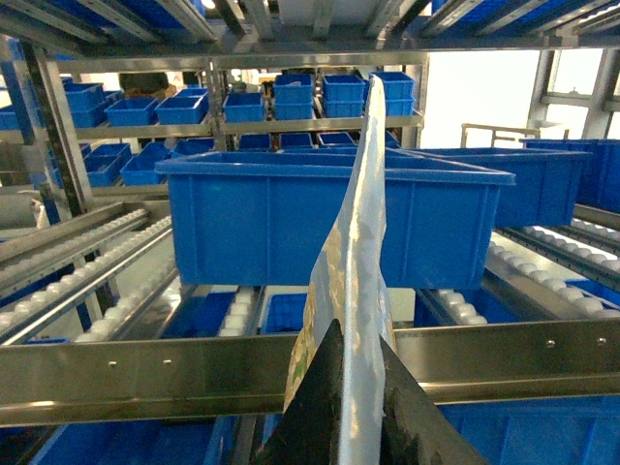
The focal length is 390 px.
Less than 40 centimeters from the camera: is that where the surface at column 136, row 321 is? No
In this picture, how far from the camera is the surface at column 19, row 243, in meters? 0.838 meters
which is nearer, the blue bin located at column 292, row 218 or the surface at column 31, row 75 The blue bin located at column 292, row 218
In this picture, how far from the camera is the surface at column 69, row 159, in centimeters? 107.9 centimeters
